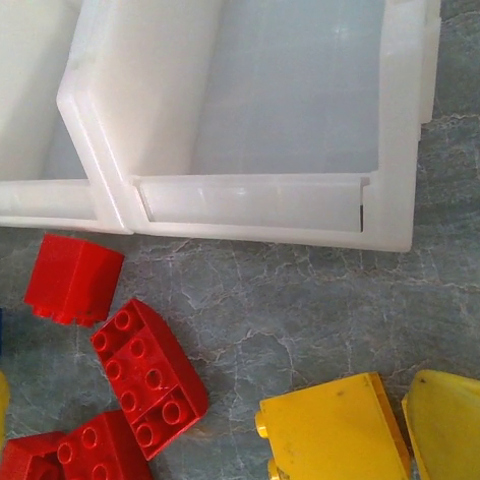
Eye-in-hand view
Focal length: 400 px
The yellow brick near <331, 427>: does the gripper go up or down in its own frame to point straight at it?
down
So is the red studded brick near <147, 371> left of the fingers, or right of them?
left
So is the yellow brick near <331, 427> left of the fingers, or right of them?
right
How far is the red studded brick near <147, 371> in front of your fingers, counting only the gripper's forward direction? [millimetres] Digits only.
61
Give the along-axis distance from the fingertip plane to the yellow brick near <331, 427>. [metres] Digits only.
0.018
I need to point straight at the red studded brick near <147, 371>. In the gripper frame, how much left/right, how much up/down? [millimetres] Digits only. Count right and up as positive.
[-26, -54]
